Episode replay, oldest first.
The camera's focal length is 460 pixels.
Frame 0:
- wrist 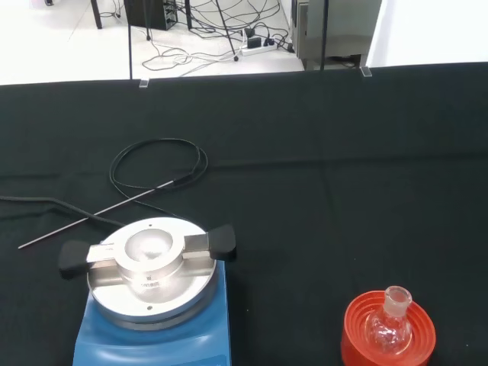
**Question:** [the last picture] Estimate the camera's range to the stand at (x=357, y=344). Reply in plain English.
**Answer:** The stand at (x=357, y=344) appears at a camera distance of 492 mm.

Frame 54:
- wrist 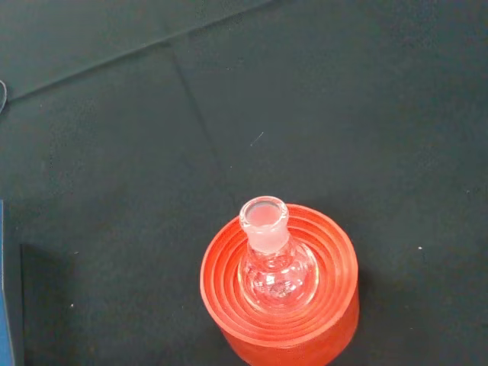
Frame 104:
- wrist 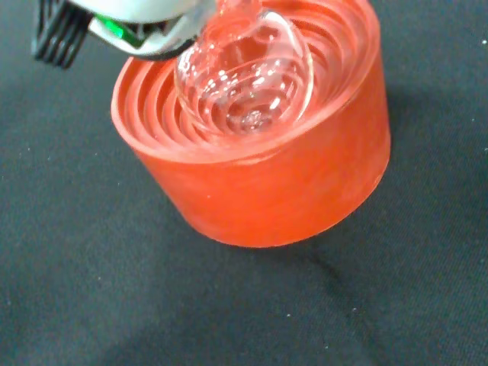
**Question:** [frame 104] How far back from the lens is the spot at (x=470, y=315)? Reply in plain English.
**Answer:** From where the picture was taken, the spot at (x=470, y=315) is about 133 mm away.

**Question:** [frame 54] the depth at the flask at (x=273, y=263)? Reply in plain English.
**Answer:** The distance from the camera to the flask at (x=273, y=263) is 264 mm.

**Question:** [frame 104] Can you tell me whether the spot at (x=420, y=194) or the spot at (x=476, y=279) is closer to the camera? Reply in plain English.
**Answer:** When the spot at (x=420, y=194) and the spot at (x=476, y=279) are compared by distance to the camera, the closer is the spot at (x=476, y=279).

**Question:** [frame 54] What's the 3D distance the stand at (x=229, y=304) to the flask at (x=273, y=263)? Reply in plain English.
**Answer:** The direct distance between the stand at (x=229, y=304) and the flask at (x=273, y=263) works out to 41 mm.

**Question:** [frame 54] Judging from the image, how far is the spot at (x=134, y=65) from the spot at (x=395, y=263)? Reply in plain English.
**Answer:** Between the spot at (x=134, y=65) and the spot at (x=395, y=263), the distance is 365 mm.

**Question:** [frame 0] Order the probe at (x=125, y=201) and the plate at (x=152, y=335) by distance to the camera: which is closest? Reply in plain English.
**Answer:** Comparing how far the probe at (x=125, y=201) and the plate at (x=152, y=335) are from the camera, the nearer is the plate.

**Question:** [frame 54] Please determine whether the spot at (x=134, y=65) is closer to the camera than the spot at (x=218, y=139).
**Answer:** No.

